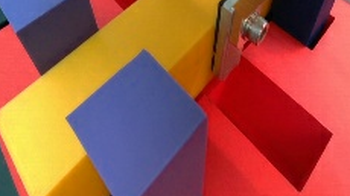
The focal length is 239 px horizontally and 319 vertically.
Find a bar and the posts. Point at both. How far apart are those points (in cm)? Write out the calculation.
Bar: at (124, 32), depth ≈ 11.1 cm
Posts: at (145, 142), depth ≈ 6.5 cm
Offset in the image plane ≈ 3.5 cm
Depth offset = 11.1 - 6.5 = 4.6 cm
Straight-line distance = sqrt(offset in the image plane^2 + depth offset^2) = sqrt(3.5^2 + 4.6^2) = 5.8 cm
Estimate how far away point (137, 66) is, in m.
0.078
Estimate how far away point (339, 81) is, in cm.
14.1
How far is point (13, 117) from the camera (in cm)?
9.0
